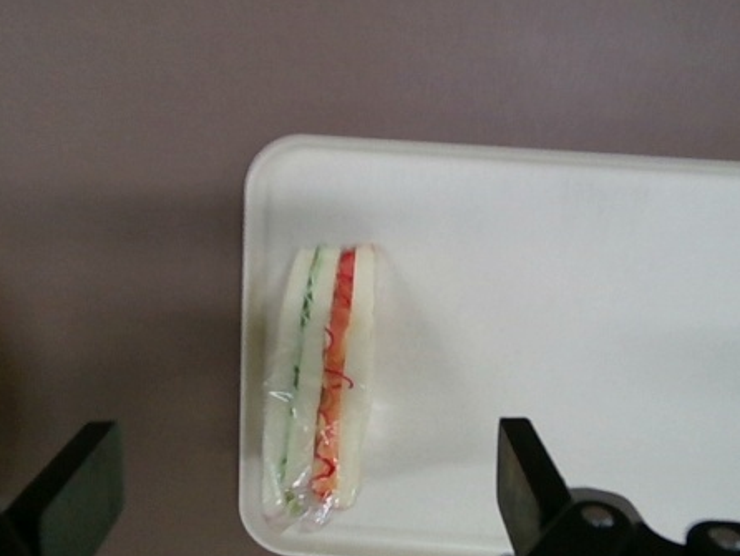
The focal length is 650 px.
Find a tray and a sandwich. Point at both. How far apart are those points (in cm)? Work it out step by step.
Tray: at (636, 307), depth: about 37.6 cm
Sandwich: at (317, 380), depth: about 36.9 cm
Difference in the image plane: about 19.0 cm
Depth difference = 37.6 - 36.9 = 0.7 cm
Total distance = sqrt(difference in the image plane^2 + depth difference^2) = sqrt(19.0^2 + 0.7^2) = 19.0 cm
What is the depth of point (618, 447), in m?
0.39
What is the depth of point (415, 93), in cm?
36.5
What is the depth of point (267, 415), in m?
0.39
